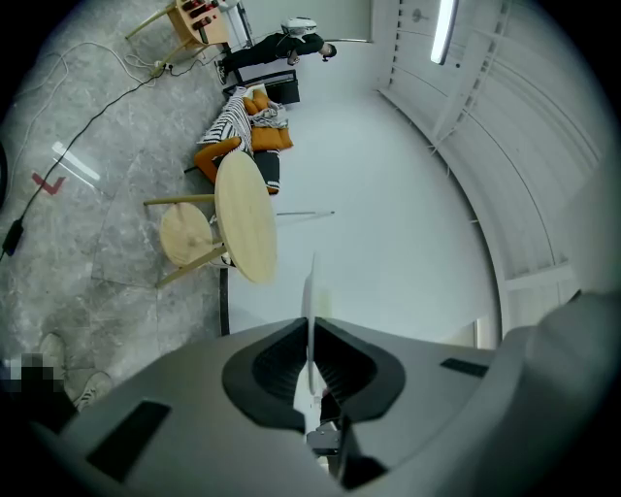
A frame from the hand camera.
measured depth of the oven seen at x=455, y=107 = oven not found
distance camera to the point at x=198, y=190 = 1.01 m
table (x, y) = x=244, y=218
